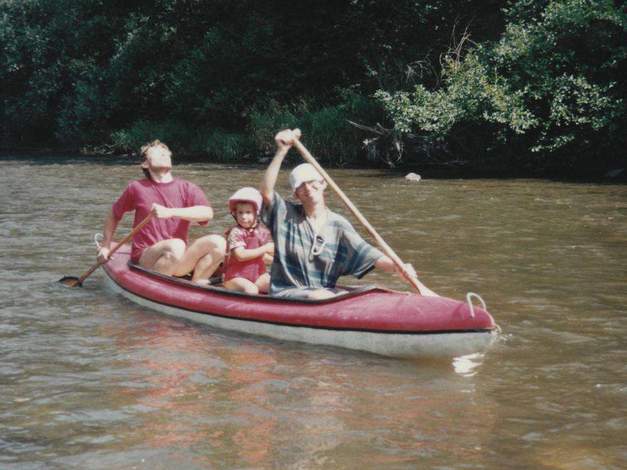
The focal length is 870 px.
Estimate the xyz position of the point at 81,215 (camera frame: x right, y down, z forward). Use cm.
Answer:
(-332, -27, 1243)

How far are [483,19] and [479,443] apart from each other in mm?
20107

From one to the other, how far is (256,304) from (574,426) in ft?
7.86

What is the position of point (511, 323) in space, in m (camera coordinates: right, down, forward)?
(1.43, 0.64, 6.28)

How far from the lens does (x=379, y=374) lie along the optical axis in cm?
512

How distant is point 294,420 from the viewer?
171 inches

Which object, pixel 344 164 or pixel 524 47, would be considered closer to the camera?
pixel 524 47

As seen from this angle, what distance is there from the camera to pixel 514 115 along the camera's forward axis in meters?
17.2

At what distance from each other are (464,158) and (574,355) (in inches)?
629

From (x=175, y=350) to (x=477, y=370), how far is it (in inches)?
76.3

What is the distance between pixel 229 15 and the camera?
28784 millimetres

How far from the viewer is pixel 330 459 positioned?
384 centimetres

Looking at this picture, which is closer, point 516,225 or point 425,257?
point 425,257

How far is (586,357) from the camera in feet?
17.7

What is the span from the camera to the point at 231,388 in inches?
192

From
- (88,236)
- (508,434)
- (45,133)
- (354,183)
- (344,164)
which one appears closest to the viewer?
(508,434)

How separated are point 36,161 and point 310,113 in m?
7.99

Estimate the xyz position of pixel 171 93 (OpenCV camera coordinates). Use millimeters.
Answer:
(-4587, -4567, 27978)

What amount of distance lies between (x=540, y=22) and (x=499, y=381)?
15189 millimetres

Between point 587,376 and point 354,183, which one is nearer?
point 587,376

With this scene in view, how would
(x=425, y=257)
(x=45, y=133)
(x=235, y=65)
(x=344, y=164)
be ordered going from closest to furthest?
(x=425, y=257) < (x=344, y=164) < (x=235, y=65) < (x=45, y=133)

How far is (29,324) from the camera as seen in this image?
634 centimetres

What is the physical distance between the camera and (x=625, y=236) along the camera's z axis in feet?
32.8
